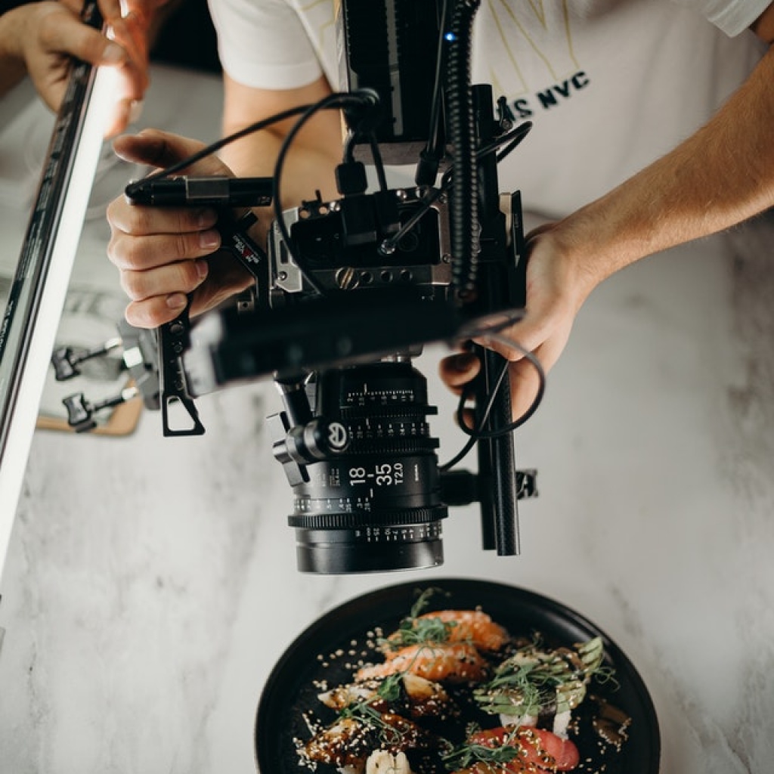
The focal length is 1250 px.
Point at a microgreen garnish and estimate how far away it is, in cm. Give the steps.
Pixel: (543, 679)
Edge pixels: (477, 701), (602, 658)
Apparent size = sqrt((602 - 477)^2 + (701 - 658)^2) = 132 px
Physical size: about 9.2 cm
Depth = focal length * physical size / apparent size = 1250 * 9.2 / 132 = 87.1 cm
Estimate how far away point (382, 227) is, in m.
0.654
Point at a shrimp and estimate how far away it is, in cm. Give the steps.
Pixel: (430, 663)
Edge pixels: (357, 670), (483, 659)
Apparent size = sqrt((483 - 357)^2 + (670 - 659)^2) = 126 px
Physical size: about 9.0 cm
Depth = focal length * physical size / apparent size = 1250 * 9.0 / 126 = 89.3 cm
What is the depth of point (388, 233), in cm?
65.6
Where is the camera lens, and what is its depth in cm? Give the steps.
Pixel: (372, 476)
Edge pixels: (362, 572), (382, 363)
Apparent size = sqrt((382 - 362)^2 + (572 - 363)^2) = 210 px
Physical size: about 11.5 cm
Depth = focal length * physical size / apparent size = 1250 * 11.5 / 210 = 68.5 cm
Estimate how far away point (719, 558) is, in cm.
96.4
